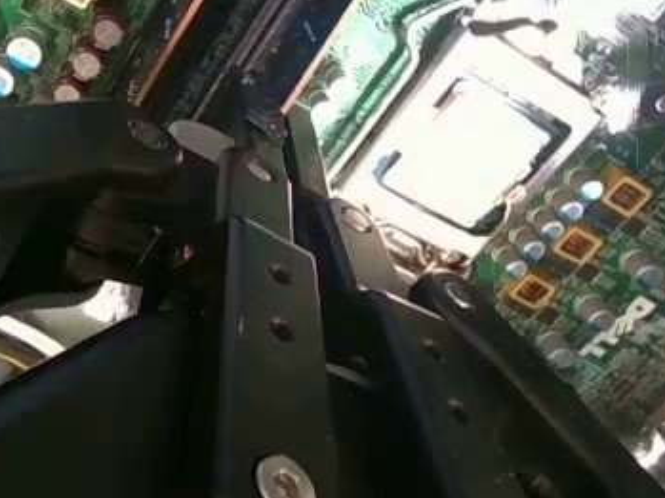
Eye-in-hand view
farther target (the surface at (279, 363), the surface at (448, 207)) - The surface at (448, 207)
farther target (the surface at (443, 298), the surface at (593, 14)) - The surface at (593, 14)
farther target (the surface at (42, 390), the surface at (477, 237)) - The surface at (477, 237)
